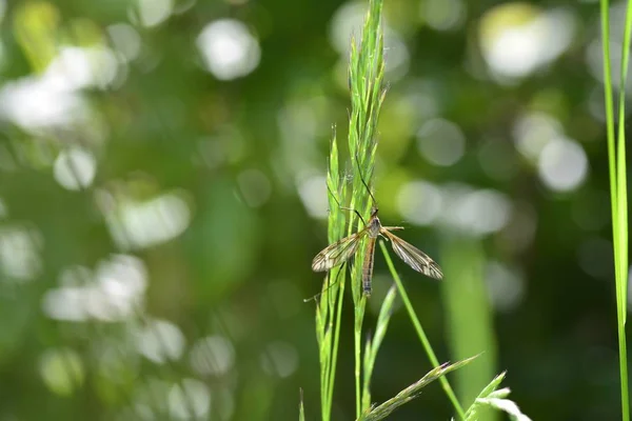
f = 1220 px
Query: Between the green grass blade @ [421, 331] and the crane fly @ [373, 234], what's the distance, in mm?
Result: around 37 mm
Query: Please report the distance between the lens and the green grass blade @ [421, 331]. Answer in mm.
Result: around 329 mm
Query: The crane fly is how far from the camera, in mm?
Result: around 352 mm
Query: What's the distance to the slender green stem @ [335, 346] from the camera position, in mm?
Result: around 318 mm
Query: What's the depth to point [369, 87], in mm?
Result: around 323 mm
Query: What's the distance from my viewpoint to point [362, 101], in mm?
Result: around 323 mm
